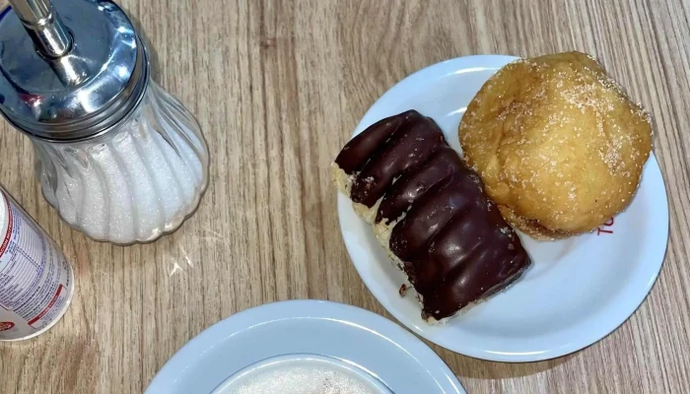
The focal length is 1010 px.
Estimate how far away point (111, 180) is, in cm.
46.7
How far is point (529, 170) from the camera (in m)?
0.462
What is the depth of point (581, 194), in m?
0.464
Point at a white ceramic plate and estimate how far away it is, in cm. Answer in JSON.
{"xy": [557, 271], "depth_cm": 49.8}
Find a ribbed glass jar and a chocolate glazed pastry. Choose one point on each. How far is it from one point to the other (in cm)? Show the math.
Ribbed glass jar: at (128, 173), depth ≈ 46.7 cm
Chocolate glazed pastry: at (429, 213), depth ≈ 45.7 cm
Difference across the image ≈ 13.9 cm
Depth difference = 46.7 − 45.7 = 1.0 cm
Distance = √(difference across the image² + depth difference²) = √(13.9² + 1.0²) = 13.9 cm
